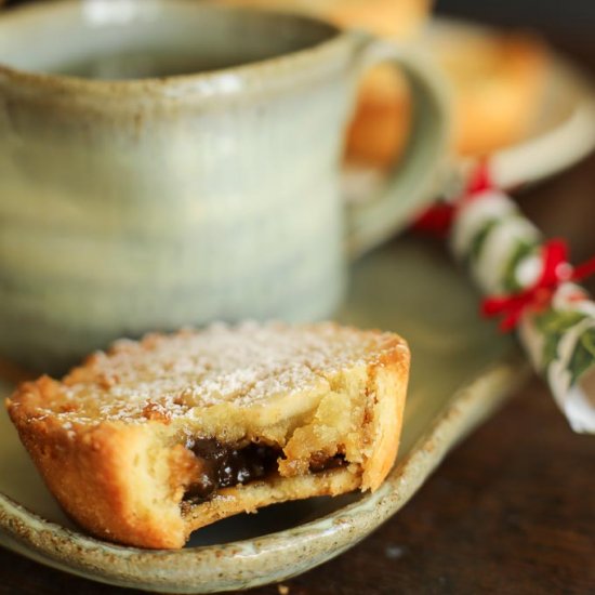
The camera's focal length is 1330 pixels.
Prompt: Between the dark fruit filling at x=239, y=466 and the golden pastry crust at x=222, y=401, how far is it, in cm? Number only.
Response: 1.2

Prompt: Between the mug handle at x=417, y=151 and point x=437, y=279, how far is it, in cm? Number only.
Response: 3.3

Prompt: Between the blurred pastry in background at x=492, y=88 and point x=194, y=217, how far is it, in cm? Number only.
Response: 16.6

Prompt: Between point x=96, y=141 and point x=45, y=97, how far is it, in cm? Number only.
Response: 1.3

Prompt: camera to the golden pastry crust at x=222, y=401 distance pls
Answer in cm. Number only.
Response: 23.3

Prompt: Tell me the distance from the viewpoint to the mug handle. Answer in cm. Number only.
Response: 32.3

